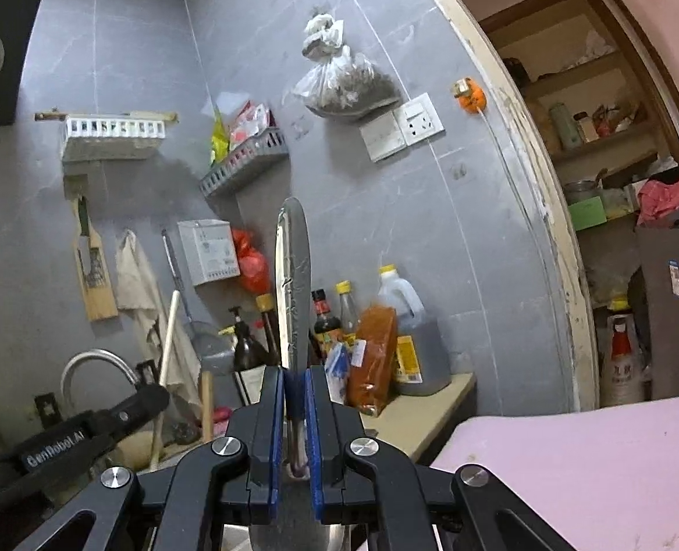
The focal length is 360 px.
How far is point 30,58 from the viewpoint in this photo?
1.823 feet

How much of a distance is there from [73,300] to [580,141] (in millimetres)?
2103

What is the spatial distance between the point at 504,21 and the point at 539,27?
0.700ft

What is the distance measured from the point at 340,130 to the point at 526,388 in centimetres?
67.0

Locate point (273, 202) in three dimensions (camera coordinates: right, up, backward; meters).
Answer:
(-0.171, 0.194, -0.922)

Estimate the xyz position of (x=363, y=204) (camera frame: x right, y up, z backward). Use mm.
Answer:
(54, 152, -763)

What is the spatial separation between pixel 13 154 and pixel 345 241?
81.9cm

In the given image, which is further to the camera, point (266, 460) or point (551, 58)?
point (551, 58)

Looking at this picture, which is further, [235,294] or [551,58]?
[551,58]

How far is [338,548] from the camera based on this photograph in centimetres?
10.2

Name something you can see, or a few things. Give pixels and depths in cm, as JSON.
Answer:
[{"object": "spoon", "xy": [292, 269], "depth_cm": 11.5}]

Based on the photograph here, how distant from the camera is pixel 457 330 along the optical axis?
2.233 feet

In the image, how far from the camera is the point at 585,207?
4.510 ft

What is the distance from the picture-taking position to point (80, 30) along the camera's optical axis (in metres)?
0.681

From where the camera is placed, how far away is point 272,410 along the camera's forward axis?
89 millimetres

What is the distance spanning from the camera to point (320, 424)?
3.38 inches

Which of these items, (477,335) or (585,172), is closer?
(477,335)

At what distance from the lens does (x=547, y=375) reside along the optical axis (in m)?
0.581
